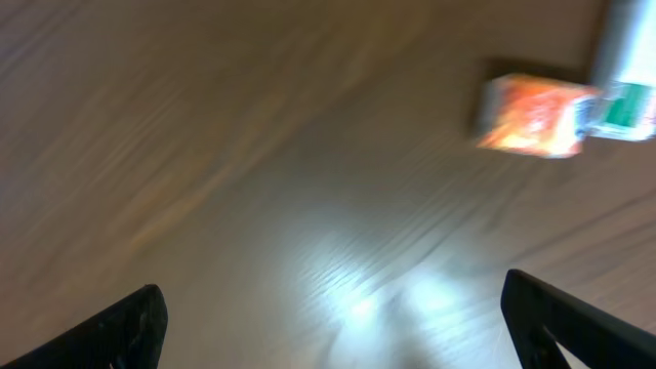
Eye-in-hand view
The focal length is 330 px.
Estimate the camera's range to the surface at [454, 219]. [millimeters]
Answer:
297 mm
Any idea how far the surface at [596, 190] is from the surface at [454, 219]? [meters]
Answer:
0.122 m
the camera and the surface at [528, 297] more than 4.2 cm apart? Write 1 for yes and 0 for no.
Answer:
1
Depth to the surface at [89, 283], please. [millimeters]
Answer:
330 mm
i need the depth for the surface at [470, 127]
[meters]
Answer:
0.279 m
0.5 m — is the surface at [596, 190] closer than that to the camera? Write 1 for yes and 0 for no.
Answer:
1
